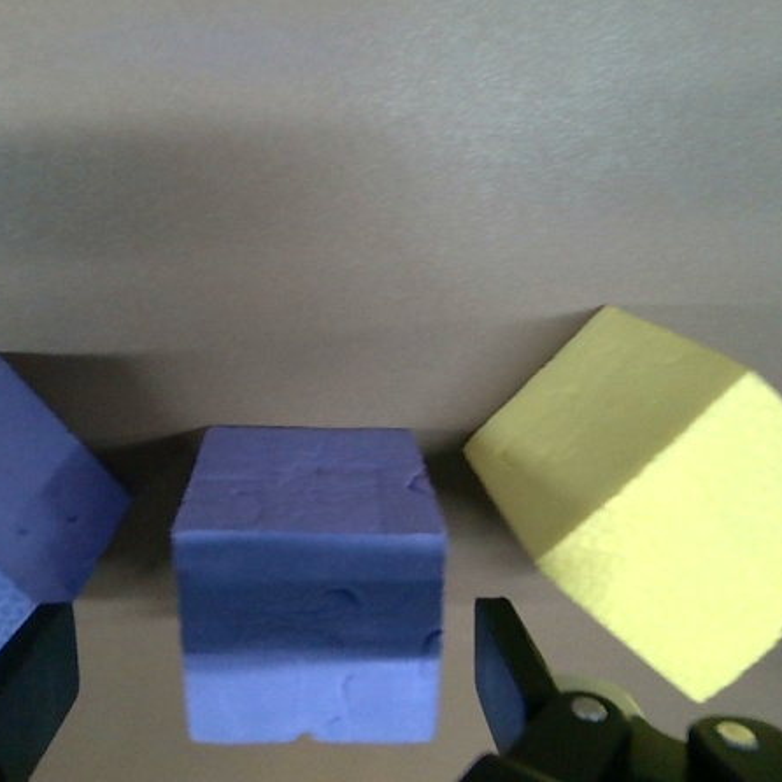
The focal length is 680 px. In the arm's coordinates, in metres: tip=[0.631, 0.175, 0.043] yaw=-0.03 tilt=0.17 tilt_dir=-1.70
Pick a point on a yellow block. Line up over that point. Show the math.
Yellow block: at (670, 491)
Where the gripper would land: (276, 611)
Gap right in the image ≈ 0.081 m
Gap up in the image ≈ 0.039 m
Image right, in the arm's axes = (cos(yaw), sin(yaw)) = (cos(-0.03), sin(-0.03)) = (1.000, -0.030)
Image up, in the arm's axes = (-sin(yaw), cos(yaw)) = (0.030, 1.000)
Move = gap right × image right + gap up × image up = 0.081 × (1.000, -0.030) + 0.039 × (0.030, 1.000) = (0.082, 0.037) m
Goal = tip + move = (0.631, 0.175) + (0.082, 0.037) = (0.713, 0.212) m
Distance to move = √(0.082² + 0.037²) = 0.090 m
Already lined up (within 0.02 m)? 0.090 ≥ 0.02, so no
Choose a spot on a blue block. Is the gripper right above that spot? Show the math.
Blue block: at (311, 532)
Where the gripper would land: (276, 611)
Gap right in the image ≈ 0.009 m
Gap up in the image ≈ 0.026 m
Image right, in the arm's axes = (cos(yaw), sin(yaw)) = (cos(-0.03), sin(-0.03)) = (1.000, -0.030)
Image up, in the arm's axes = (-sin(yaw), cos(yaw)) = (0.030, 1.000)
Move = gap right × image right + gap up × image up = 0.009 × (1.000, -0.030) + 0.026 × (0.030, 1.000) = (0.010, 0.026) m
Goal = tip + move = (0.631, 0.175) + (0.010, 0.026) = (0.641, 0.201) m
Distance to move = √(0.010² + 0.026²) = 0.028 m
Lined up (within 0.02 m)? 0.028 ≥ 0.02, so no
